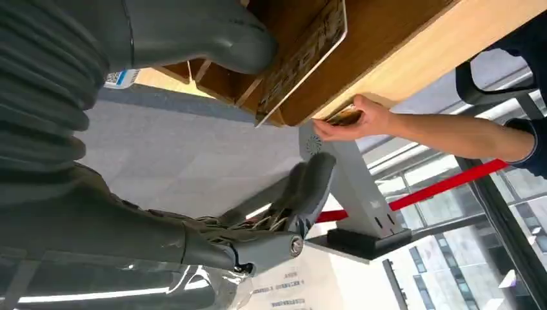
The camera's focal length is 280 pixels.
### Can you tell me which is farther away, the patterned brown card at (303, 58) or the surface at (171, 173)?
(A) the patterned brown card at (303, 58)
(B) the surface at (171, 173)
B

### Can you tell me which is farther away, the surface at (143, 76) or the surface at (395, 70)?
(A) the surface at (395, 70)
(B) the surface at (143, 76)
A

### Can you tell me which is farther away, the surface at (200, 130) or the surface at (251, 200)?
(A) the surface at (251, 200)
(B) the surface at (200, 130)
A

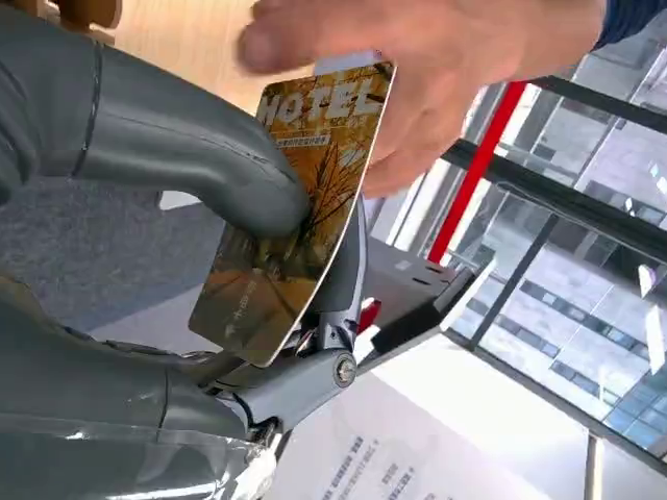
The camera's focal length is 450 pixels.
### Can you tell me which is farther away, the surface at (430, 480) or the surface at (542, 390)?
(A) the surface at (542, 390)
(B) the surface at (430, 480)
A

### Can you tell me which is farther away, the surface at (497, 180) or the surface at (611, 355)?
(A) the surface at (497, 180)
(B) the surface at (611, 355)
B

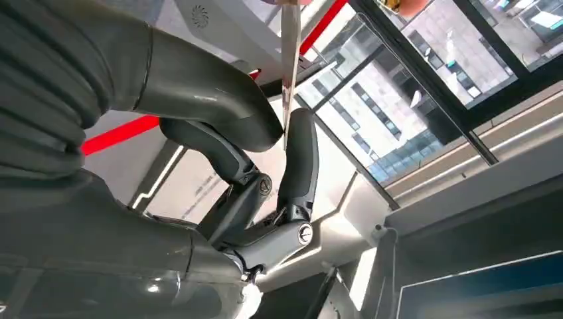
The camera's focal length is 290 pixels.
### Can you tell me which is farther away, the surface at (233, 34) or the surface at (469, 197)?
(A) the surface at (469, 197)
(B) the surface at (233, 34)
A

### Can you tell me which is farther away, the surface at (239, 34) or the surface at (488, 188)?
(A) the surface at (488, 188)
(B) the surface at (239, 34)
A

